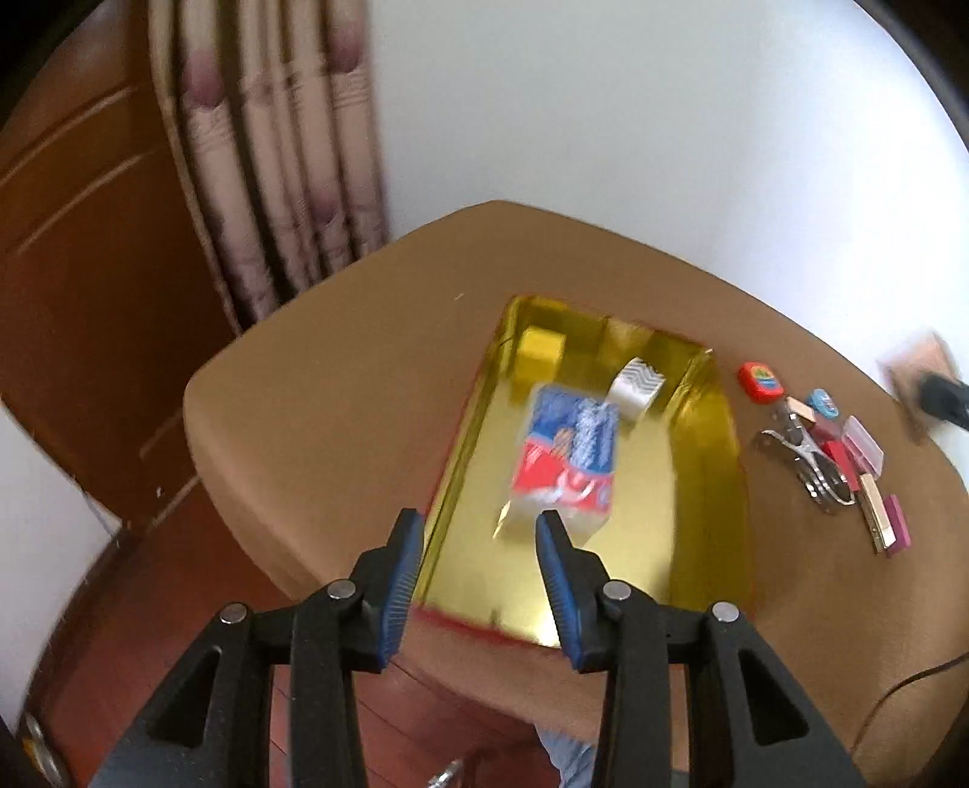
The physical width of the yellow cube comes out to 35 millimetres.
